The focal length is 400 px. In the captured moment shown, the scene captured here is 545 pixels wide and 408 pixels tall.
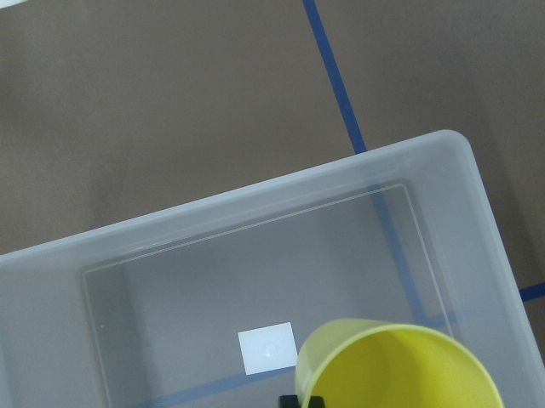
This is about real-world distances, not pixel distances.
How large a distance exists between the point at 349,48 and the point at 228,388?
309 mm

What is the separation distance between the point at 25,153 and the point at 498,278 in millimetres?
400

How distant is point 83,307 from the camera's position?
34.2 centimetres

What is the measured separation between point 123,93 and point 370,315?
29.4cm

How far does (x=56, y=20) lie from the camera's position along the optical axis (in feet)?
1.250

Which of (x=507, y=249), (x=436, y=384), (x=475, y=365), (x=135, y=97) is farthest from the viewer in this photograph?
(x=135, y=97)

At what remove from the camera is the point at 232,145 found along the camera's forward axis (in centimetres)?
35.0

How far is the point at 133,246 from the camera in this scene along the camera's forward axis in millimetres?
329

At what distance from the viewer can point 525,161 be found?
32.3cm

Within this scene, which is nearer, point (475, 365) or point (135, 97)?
point (475, 365)

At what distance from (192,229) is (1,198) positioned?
190 millimetres

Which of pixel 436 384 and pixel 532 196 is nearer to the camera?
pixel 436 384

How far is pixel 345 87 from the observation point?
0.345 metres

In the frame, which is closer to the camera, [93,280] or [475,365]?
[475,365]

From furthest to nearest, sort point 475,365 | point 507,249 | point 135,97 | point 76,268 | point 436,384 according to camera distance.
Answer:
point 135,97
point 76,268
point 507,249
point 436,384
point 475,365

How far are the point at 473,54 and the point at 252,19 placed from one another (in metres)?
0.195

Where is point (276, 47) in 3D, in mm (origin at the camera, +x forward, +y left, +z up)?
(355, -3, 143)

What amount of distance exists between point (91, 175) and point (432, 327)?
0.321m

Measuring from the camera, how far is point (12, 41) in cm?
38.4

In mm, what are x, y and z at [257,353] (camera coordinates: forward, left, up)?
(329, 13, -122)

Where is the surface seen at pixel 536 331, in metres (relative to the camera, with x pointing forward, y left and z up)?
(0.309, -0.207, -0.098)

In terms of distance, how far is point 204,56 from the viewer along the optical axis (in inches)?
14.22

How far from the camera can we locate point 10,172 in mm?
369
